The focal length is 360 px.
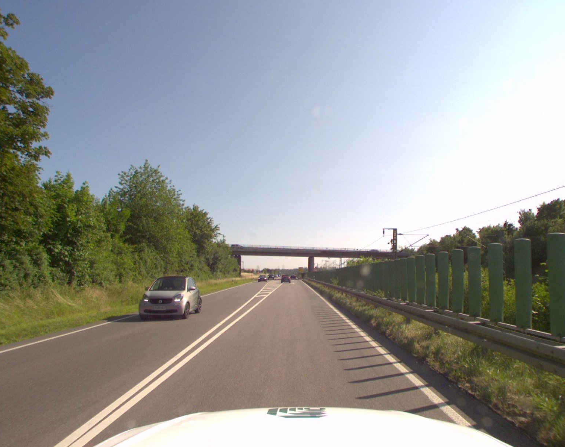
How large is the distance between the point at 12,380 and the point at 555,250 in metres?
7.65

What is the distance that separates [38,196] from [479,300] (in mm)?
14317

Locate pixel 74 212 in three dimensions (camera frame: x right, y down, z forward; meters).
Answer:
(-9.44, -0.41, 16.71)

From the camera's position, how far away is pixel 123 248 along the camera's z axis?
81.7ft

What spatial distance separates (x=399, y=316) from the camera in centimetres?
1095

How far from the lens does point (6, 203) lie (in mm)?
12153

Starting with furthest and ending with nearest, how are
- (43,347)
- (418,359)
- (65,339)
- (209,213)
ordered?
(209,213), (65,339), (43,347), (418,359)

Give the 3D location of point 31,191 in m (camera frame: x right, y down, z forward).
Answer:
(-8.97, -1.06, 13.29)

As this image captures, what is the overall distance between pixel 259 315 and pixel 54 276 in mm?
9793

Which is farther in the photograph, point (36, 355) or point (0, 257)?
point (0, 257)

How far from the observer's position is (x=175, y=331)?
985 cm

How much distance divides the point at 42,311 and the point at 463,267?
46.0 feet

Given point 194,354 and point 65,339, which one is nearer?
point 194,354

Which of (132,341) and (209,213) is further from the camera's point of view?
(209,213)

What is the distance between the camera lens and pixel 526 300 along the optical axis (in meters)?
4.67

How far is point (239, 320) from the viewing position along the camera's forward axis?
11851 mm

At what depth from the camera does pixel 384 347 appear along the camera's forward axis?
23.5 feet

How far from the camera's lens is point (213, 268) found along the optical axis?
185 feet

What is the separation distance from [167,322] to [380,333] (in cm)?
711

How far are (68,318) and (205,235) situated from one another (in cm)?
3275

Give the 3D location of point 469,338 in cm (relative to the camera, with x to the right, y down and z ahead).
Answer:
(295, 179, 534)

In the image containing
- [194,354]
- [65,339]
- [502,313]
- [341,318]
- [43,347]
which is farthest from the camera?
[341,318]

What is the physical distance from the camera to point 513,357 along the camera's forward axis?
13.9 ft
